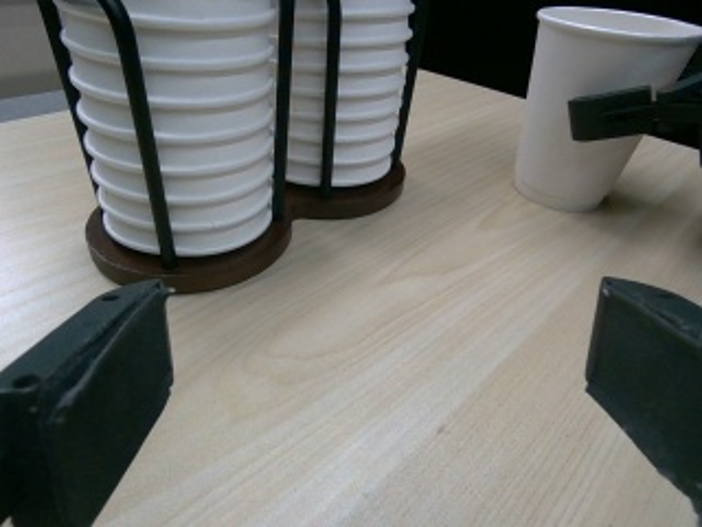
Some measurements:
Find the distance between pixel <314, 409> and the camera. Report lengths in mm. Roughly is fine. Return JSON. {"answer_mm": 178}
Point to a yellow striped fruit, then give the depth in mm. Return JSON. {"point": null, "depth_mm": null}
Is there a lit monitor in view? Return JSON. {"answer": false}
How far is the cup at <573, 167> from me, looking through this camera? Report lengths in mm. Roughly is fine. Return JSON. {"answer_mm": 298}
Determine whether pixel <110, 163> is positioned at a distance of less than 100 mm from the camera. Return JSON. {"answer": false}
